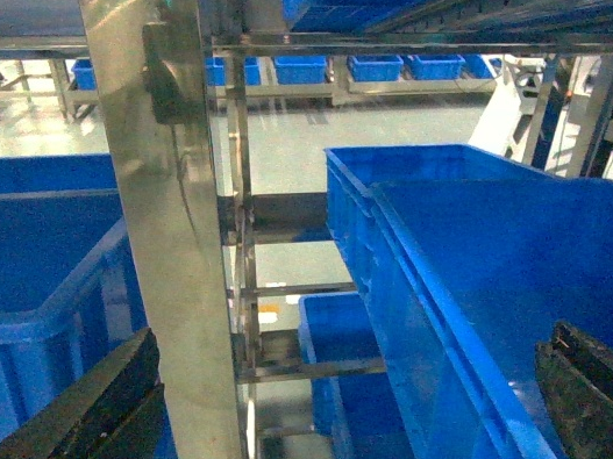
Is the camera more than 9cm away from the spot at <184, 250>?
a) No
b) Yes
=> b
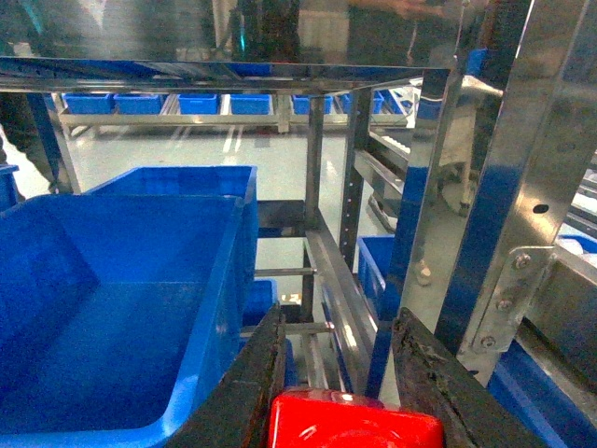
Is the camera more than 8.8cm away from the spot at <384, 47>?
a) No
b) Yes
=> b
